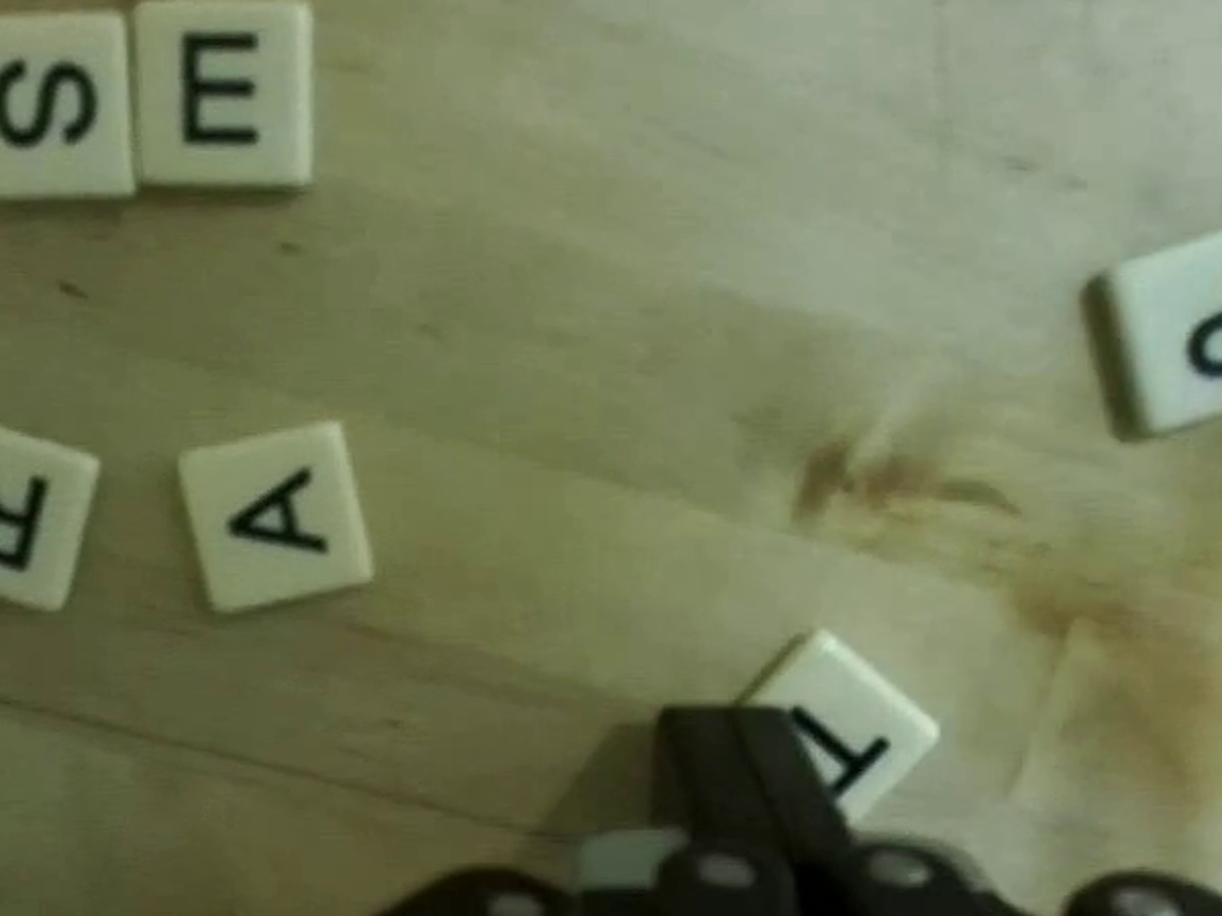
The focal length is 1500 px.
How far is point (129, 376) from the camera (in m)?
0.170
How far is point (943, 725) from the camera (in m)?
0.173
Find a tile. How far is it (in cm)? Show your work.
Position in the image: (276, 517)
Edge pixels: (190, 537), (359, 500)
Apparent size = √((359 − 190)² + (537 − 500)²) = 173 px
True size ≈ 2.0 cm
Distance from the camera = focal length × true size / apparent size = 1500 × 2.0 / 173 = 17.3 cm
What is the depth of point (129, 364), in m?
0.170
